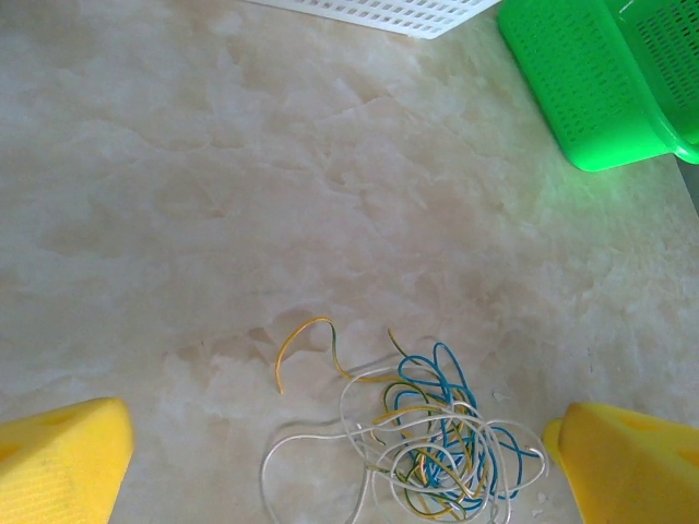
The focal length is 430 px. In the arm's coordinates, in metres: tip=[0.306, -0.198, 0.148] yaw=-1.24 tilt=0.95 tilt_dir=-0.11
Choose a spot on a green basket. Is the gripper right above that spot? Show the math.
Green basket: at (609, 66)
Spot straight below the gripper: (200, 427)
Gap right in the image ≈ 0.271 m
Gap up in the image ≈ 0.278 m
Image right, in the arm's axes = (cos(yaw), sin(yaw)) = (cos(-1.24), sin(-1.24)) = (0.325, -0.946)
Image up, in the arm's axes = (-sin(yaw), cos(yaw)) = (0.946, 0.325)
Move = gap right × image right + gap up × image up = 0.271 × (0.325, -0.946) + 0.278 × (0.946, 0.325) = (0.351, -0.166) m
Goal = tip + move = (0.306, -0.198) + (0.351, -0.166) = (0.657, -0.364) m
Distance to move = √(0.351² + (-0.166)²) = 0.388 m
Lined up (within 0.02 m)? 0.388 ≥ 0.02, so no
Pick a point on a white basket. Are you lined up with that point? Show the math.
White basket: at (421, 19)
Spot straight below the gripper: (200, 427)
Gap right in the image ≈ 0.121 m
Gap up in the image ≈ 0.297 m
Image right, in the arm's axes = (cos(yaw), sin(yaw)) = (cos(-1.24), sin(-1.24)) = (0.325, -0.946)
Image up, in the arm's axes = (-sin(yaw), cos(yaw)) = (0.946, 0.325)
Move = gap right × image right + gap up × image up = 0.121 × (0.325, -0.946) + 0.297 × (0.946, 0.325) = (0.320, -0.018) m
Goal = tip + move = (0.306, -0.198) + (0.320, -0.018) = (0.626, -0.216) m
Distance to move = √(0.320² + (-0.018)²) = 0.321 m
Lined up (within 0.02 m)? 0.321 ≥ 0.02, so no
